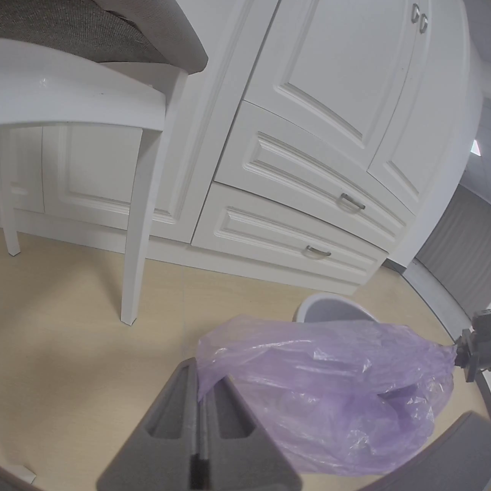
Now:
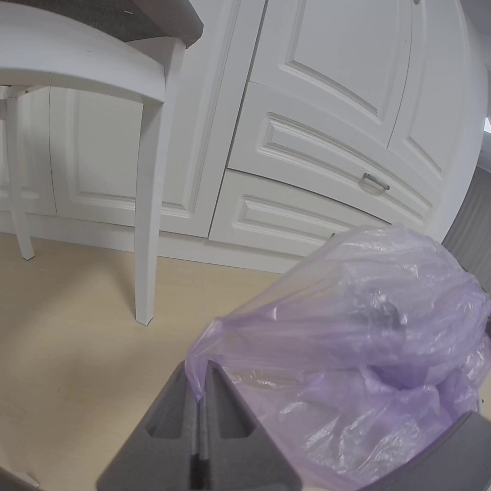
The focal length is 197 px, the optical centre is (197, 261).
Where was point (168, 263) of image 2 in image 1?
[152, 265]
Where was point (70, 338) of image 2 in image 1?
[59, 336]
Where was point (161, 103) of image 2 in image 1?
[160, 132]
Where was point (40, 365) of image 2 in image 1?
[31, 362]
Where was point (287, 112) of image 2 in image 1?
[275, 133]
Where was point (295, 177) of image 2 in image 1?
[276, 193]
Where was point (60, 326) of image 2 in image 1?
[49, 325]
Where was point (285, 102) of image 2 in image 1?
[275, 123]
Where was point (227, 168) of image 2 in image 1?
[214, 181]
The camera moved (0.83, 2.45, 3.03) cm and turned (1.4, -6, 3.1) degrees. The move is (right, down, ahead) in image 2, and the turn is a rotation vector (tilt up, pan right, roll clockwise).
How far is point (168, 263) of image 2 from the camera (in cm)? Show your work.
In image 1: (152, 265)
Lens distortion: small
Corrected for the turn = (152, 265) rotated by (-1.4, 6, -3.1) degrees = (174, 272)
Shift in y = 272 - 263 = 9 px, too small to triangulate
Depth by eye ≈ 52.0 cm
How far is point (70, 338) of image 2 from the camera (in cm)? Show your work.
In image 1: (59, 336)
Lens distortion: too large to triangulate
Depth by eye ≈ 29.8 cm
